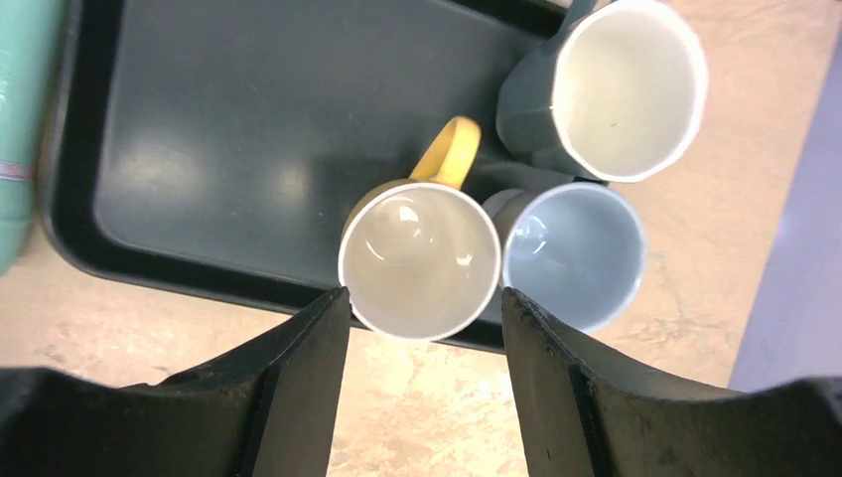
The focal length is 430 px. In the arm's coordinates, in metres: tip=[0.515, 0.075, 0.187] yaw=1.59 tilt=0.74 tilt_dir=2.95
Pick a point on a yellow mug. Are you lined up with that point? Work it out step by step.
Yellow mug: pixel (419, 248)
Where the gripper would land if lowered vertically: (383, 264)
Gap right in the picture ≈ 0.027 m
Gap up in the picture ≈ 0.009 m
Picture right, in the arm's axes = (cos(yaw), sin(yaw)) = (cos(1.59), sin(1.59)) = (-0.019, 1.000)
Picture up, in the arm's axes = (-sin(yaw), cos(yaw)) = (-1.000, -0.019)
Move = gap right × picture right + gap up × picture up = 0.027 × (-0.019, 1.000) + 0.009 × (-1.000, -0.019) = (-0.010, 0.027) m
Target = tip + move = (0.515, 0.075) + (-0.010, 0.027) = (0.505, 0.102) m
Distance to move = √((-0.010)² + 0.027²) = 0.029 m
Lined up (within 0.02 m)? 0.029 ≥ 0.02, so no
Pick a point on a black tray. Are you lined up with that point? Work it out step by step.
Black tray: pixel (246, 108)
Where the gripper would land if lowered vertically: (383, 264)
Gap right in the picture ≈ -0.086 m
Gap up in the picture ≈ 0.101 m
Picture right, in the arm's axes = (cos(yaw), sin(yaw)) = (cos(1.59), sin(1.59)) = (-0.019, 1.000)
Picture up, in the arm's axes = (-sin(yaw), cos(yaw)) = (-1.000, -0.019)
Move = gap right × picture right + gap up × picture up = -0.086 × (-0.019, 1.000) + 0.101 × (-1.000, -0.019) = (-0.099, -0.088) m
Target = tip + move = (0.515, 0.075) + (-0.099, -0.088) = (0.416, -0.013) m
Distance to move = √((-0.099)² + (-0.088)²) = 0.132 m
Lined up (within 0.02 m)? 0.132 ≥ 0.02, so no
